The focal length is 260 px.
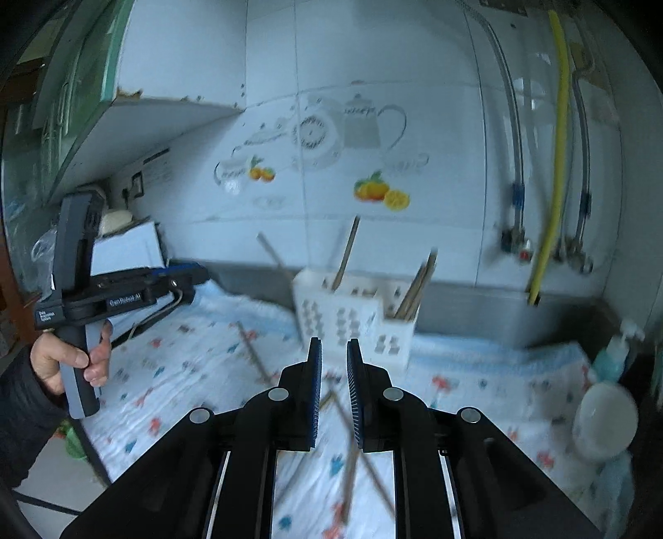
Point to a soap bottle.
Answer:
(613, 357)

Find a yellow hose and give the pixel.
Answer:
[558,166]

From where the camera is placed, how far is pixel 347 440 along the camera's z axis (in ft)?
0.93

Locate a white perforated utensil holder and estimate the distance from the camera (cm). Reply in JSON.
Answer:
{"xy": [352, 315], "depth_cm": 36.4}

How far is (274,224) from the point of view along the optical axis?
0.52 meters

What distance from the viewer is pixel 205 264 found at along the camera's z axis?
2.065 feet

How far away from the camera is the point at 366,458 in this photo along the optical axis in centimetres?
25.6

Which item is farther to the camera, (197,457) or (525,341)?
(525,341)

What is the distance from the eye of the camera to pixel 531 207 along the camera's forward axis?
320 mm

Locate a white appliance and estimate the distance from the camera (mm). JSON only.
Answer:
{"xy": [124, 248], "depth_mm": 481}

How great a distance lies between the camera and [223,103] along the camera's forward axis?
1.201ft

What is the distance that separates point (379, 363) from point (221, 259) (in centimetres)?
46.4

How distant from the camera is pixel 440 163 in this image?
358mm

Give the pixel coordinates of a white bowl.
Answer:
(605, 418)

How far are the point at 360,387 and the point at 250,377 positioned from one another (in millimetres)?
364

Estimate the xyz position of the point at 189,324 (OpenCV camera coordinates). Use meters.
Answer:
(-0.343, 0.102, 0.551)

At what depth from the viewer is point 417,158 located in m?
0.37

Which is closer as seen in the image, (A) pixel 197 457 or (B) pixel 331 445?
(A) pixel 197 457

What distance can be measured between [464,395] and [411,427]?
0.34 meters

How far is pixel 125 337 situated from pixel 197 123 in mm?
554

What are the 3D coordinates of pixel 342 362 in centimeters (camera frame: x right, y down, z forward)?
(2.1, 13.6, 41.4)

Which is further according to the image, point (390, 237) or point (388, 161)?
point (390, 237)
